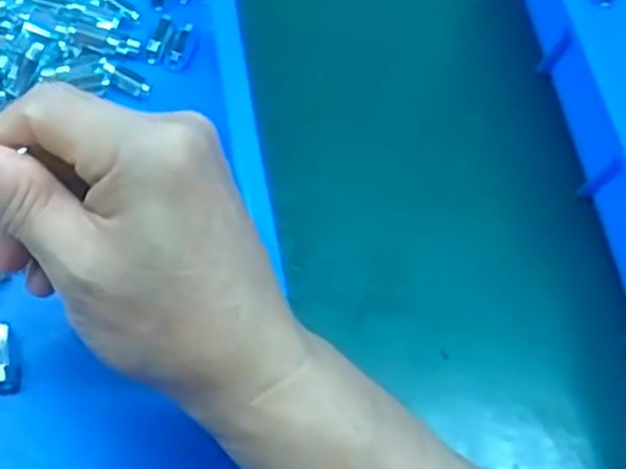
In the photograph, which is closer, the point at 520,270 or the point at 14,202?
the point at 14,202

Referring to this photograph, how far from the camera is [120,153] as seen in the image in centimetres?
25.0

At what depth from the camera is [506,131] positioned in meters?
0.479

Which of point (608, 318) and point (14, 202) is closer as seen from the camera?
point (14, 202)

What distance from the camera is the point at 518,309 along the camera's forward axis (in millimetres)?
431

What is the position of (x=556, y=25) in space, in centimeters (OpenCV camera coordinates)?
(12.4, -11.3, 48.9)

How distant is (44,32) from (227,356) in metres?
0.230

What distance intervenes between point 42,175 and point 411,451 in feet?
0.474

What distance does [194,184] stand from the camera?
0.822 ft

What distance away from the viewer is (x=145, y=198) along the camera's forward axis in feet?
0.817

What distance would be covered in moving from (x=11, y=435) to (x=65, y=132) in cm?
13.9

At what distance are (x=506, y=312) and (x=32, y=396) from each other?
0.224 metres

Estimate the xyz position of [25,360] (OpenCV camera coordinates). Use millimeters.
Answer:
(-119, 53, 335)

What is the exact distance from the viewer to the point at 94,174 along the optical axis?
0.254m

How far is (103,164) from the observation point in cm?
25.2

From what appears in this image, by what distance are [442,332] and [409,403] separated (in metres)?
0.042

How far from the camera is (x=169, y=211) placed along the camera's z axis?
0.249m

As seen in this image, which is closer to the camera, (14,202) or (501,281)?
(14,202)

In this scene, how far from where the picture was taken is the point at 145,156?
24.9 cm

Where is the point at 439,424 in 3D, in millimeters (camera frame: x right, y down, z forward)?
(50, 80, 385)

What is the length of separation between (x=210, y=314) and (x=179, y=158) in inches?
1.89
